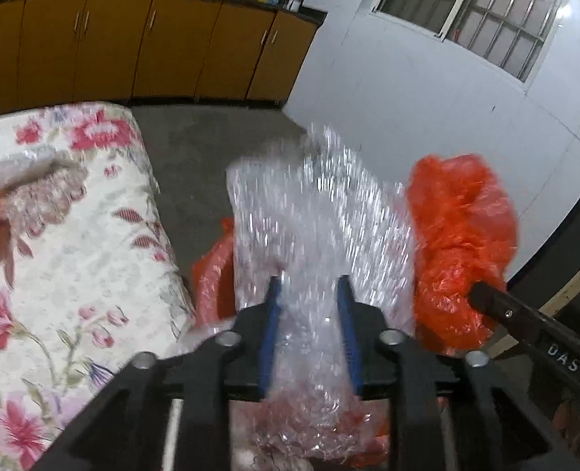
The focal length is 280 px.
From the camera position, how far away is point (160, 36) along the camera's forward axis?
45.72 inches

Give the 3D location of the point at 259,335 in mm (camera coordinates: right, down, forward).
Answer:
(-10, 31, 85)

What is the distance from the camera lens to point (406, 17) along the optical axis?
1.32 meters

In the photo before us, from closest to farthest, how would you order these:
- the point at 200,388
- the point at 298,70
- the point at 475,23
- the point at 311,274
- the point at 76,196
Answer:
the point at 200,388 → the point at 311,274 → the point at 76,196 → the point at 475,23 → the point at 298,70

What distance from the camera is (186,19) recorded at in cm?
116.4

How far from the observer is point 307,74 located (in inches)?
71.79

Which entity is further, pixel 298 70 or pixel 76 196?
pixel 298 70

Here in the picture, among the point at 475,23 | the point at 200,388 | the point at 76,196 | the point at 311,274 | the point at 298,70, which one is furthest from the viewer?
the point at 298,70

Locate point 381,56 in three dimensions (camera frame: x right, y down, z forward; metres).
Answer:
(0.525, -1.050, 1.358)

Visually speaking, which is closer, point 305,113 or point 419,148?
point 419,148

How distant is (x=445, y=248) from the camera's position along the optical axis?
0.600 feet

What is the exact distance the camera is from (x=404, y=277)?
0.14m

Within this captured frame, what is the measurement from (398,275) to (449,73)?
1466 mm

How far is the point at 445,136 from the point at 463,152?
0.13 metres

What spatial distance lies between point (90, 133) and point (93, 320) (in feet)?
0.96

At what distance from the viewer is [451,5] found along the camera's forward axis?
3.472 ft

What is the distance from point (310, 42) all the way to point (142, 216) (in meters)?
2.02

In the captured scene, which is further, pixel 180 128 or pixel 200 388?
pixel 180 128

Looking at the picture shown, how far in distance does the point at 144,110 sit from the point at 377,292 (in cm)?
176.0

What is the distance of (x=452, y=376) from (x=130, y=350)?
19.6 cm

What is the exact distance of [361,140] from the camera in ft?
5.30

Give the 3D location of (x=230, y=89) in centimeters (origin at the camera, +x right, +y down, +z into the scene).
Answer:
(-41.9, -98.4, 171.7)

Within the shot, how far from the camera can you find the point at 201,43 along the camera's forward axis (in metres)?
1.34
